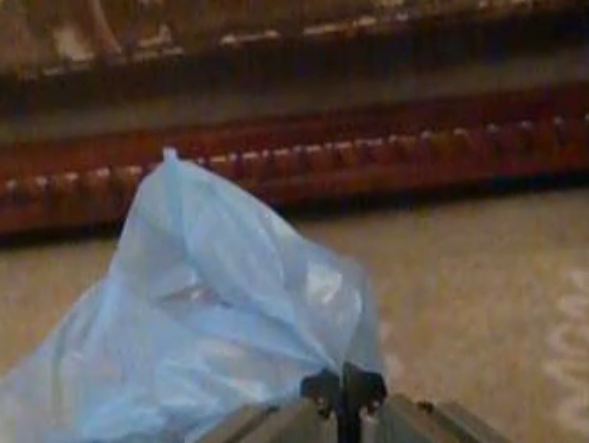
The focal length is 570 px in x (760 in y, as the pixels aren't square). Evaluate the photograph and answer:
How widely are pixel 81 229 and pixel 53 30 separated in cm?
36.2

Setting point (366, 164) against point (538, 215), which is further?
point (538, 215)

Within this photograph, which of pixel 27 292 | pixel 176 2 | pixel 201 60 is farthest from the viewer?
pixel 27 292

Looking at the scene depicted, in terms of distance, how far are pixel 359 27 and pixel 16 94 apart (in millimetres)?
416

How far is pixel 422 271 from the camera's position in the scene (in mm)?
750

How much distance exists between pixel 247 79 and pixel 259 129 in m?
0.051

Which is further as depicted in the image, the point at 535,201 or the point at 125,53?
the point at 535,201

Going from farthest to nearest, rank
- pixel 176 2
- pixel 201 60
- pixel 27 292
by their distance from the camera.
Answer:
pixel 27 292 → pixel 201 60 → pixel 176 2

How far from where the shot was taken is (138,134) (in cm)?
71.7

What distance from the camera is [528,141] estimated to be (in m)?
0.715

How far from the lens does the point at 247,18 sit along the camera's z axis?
55.8 cm

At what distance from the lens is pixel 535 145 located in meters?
0.716

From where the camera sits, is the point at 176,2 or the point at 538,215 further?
the point at 538,215

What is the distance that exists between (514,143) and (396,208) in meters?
0.191

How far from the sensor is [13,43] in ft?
1.858

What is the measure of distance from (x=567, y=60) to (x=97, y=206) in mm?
605

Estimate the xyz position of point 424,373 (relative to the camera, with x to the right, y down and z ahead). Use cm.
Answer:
(14.6, 12.8, 64.2)

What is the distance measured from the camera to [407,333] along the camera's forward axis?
68.5cm

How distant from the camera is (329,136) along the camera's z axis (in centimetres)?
71.3

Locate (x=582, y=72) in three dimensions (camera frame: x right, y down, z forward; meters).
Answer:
(0.354, -0.137, 0.690)

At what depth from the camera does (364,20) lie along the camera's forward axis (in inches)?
22.15

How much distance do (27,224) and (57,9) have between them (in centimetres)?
27.6

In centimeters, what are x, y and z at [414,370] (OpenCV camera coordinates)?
(13.5, 12.5, 64.6)
